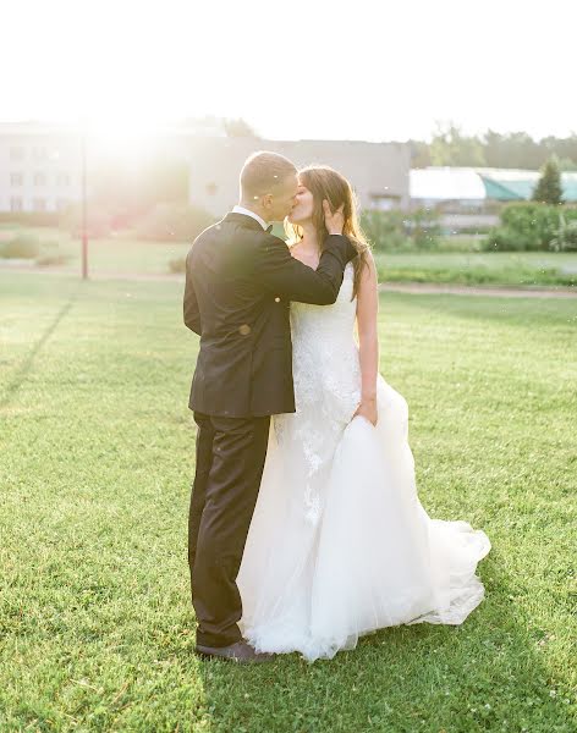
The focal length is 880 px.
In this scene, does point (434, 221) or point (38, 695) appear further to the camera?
point (434, 221)

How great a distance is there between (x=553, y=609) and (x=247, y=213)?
2.51 metres

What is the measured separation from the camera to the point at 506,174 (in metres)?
57.6

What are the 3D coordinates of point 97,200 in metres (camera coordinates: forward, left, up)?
(48.84, 10.60, 9.18)

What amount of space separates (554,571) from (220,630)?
2044 mm

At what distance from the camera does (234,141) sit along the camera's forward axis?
43.2 m

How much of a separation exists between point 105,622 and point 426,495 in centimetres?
272

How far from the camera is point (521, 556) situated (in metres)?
5.08

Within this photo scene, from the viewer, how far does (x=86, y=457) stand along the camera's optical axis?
7.10 meters

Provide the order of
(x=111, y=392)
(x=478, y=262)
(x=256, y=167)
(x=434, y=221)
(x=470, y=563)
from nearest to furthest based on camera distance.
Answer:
(x=256, y=167) → (x=470, y=563) → (x=111, y=392) → (x=478, y=262) → (x=434, y=221)

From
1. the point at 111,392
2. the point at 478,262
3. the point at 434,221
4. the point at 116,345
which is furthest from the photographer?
the point at 434,221

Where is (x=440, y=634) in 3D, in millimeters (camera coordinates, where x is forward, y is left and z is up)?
(4125, -712, -1255)

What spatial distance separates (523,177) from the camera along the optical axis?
2226 inches

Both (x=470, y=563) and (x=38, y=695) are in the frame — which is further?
(x=470, y=563)

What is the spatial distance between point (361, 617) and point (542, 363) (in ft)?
26.7

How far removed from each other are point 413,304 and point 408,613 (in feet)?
48.9

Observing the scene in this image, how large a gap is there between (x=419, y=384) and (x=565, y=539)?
482cm

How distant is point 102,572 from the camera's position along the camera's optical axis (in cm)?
482

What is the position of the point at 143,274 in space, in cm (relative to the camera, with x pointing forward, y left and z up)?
(2719, 447, 285)

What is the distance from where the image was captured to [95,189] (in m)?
49.5

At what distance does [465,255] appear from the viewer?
30031 millimetres

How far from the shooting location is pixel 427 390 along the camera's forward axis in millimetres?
9805

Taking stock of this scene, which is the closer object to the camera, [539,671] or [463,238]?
[539,671]
